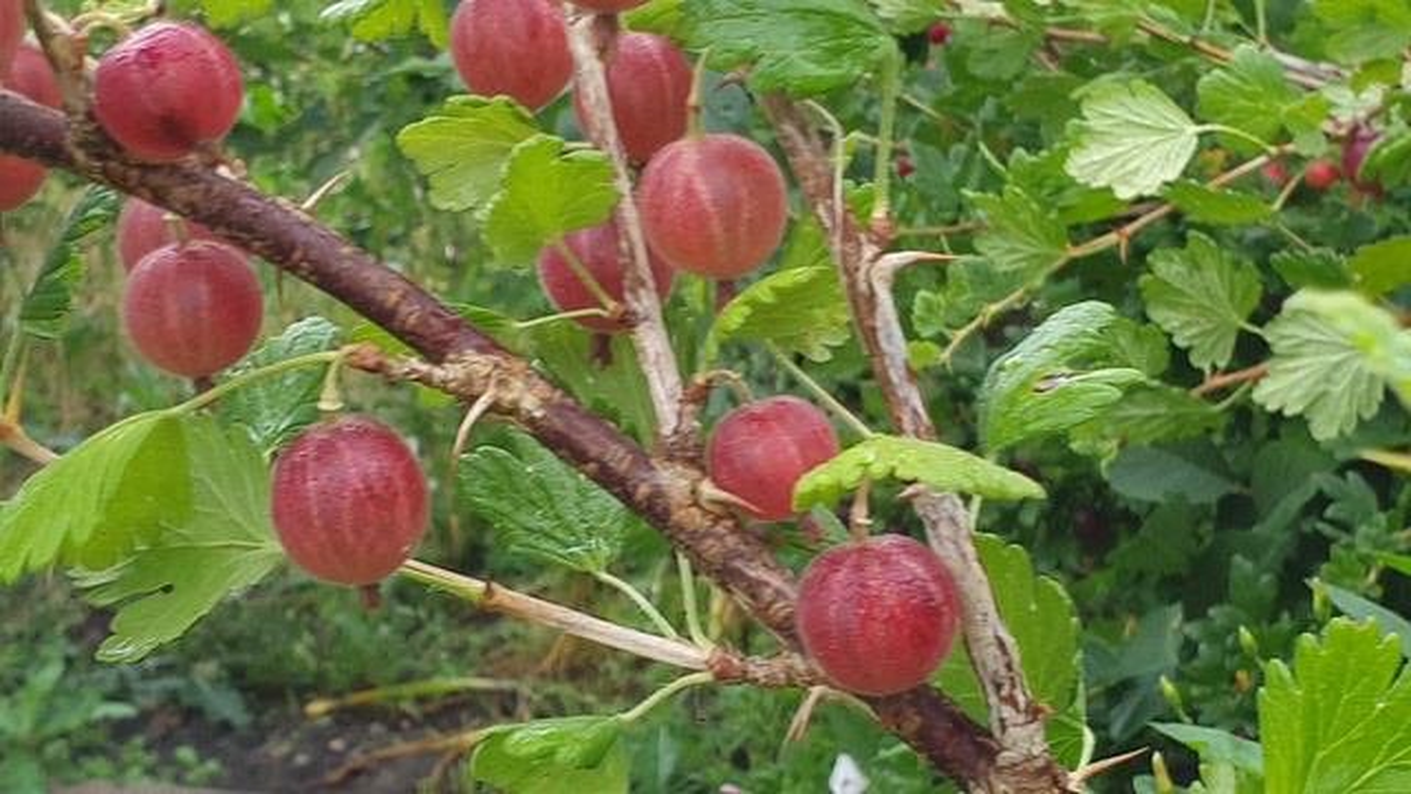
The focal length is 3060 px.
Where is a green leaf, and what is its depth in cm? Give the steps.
Position in the image: (911, 470)
Edge pixels: (805, 475), (1041, 486)
Apparent size = √((1041 - 805)² + (486 - 475)²) = 236 px
True size ≈ 2.7 cm
Depth = focal length · true size / apparent size = 3060 · 2.7 / 236 = 35.0 cm
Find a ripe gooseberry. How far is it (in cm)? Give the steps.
Position in the image: (349, 501)
Edge pixels: (338, 420), (360, 585)
Apparent size = √((360 - 338)² + (585 - 420)²) = 166 px
True size ≈ 2.0 cm
Depth = focal length · true size / apparent size = 3060 · 2.0 / 166 = 36.9 cm
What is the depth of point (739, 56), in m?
0.39
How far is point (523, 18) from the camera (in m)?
0.40
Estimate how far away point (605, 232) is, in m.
0.40
